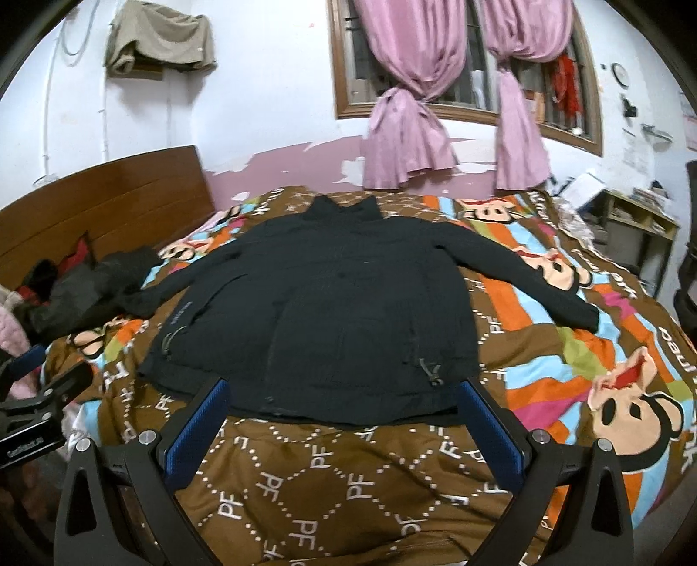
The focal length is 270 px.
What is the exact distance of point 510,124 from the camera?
0.996 m

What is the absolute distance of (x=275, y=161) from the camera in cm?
135.2

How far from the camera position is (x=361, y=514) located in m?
0.176

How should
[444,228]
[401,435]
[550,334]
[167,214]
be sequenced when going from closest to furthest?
[401,435] < [550,334] < [444,228] < [167,214]

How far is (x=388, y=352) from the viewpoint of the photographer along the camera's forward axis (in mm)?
339

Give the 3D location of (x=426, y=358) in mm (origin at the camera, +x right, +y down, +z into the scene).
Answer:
(108, 73, 336)

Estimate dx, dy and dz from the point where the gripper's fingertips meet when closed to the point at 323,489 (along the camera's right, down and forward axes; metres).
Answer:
(-0.020, 0.132, 0.071)

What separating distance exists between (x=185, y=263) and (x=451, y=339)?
825 millimetres

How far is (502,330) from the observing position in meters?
0.391

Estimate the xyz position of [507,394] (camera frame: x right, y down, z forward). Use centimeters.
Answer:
(24.1, 13.5, 32.7)

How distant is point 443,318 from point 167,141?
156.7 centimetres

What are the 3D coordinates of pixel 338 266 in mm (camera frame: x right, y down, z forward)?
(-11, -67, 491)

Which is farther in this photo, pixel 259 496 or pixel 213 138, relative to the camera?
pixel 213 138

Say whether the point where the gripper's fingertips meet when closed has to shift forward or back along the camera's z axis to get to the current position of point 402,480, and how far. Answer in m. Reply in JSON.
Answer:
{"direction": "forward", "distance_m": 0.068}

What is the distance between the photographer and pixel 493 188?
1.270 metres

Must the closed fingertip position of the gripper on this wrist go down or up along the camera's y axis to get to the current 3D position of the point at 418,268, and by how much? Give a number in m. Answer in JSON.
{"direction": "up", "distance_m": 0.101}

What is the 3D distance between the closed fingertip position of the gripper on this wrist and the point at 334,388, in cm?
18.7

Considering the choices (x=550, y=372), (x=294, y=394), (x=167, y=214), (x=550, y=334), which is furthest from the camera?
(x=167, y=214)

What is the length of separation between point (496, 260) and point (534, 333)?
210mm

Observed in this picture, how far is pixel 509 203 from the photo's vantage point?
3.683 feet

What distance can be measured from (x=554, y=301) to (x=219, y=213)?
1729 millimetres

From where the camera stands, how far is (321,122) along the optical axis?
1.208 metres

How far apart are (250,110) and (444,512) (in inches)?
68.85

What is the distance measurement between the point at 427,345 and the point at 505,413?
0.275 metres

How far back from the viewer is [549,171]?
3.534 ft

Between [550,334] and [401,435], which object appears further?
[550,334]

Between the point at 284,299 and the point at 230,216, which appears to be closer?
the point at 284,299
